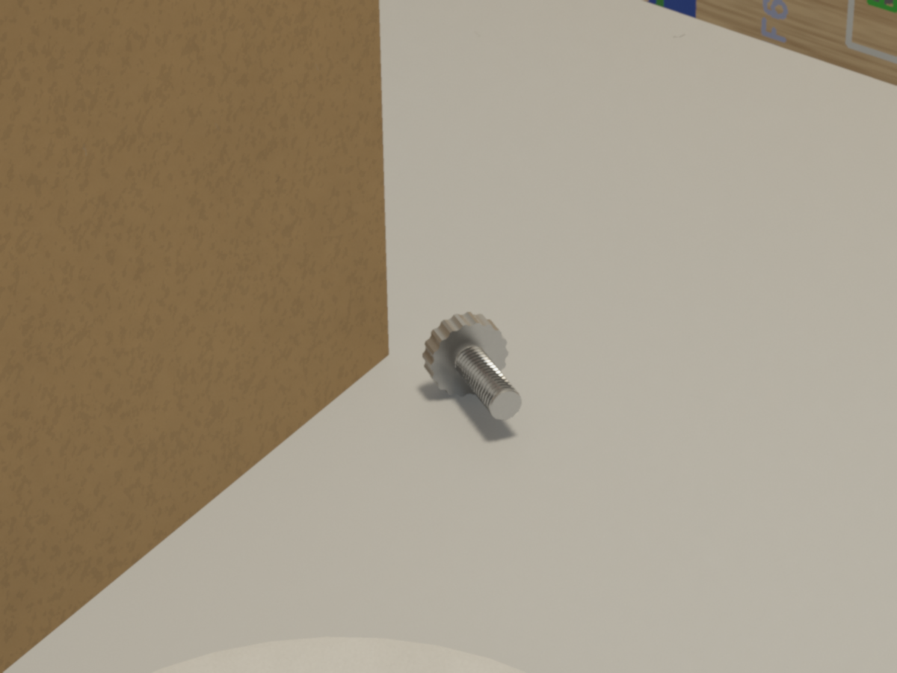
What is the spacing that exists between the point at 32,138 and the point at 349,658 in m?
0.143

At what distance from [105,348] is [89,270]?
2.4cm

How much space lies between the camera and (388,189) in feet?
2.811

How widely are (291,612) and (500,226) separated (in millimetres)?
216

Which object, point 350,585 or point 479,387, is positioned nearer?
point 350,585

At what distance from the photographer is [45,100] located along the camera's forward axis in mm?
590

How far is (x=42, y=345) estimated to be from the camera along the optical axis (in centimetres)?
61.3

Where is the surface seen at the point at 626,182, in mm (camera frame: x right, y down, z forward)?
(59, -52, 859)

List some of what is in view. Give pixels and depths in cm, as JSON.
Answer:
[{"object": "bolt", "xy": [472, 363], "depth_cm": 72.8}]

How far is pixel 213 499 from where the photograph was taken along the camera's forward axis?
2.291 feet

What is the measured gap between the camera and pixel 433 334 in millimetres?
734

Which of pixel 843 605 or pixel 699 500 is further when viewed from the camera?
pixel 699 500

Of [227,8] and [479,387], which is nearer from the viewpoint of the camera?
[227,8]

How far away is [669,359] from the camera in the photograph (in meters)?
0.760

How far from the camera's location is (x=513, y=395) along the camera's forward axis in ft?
2.345

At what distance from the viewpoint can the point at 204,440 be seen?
27.04 inches

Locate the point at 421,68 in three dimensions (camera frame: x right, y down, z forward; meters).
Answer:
(-0.010, -0.098, 0.941)

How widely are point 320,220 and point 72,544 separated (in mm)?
121
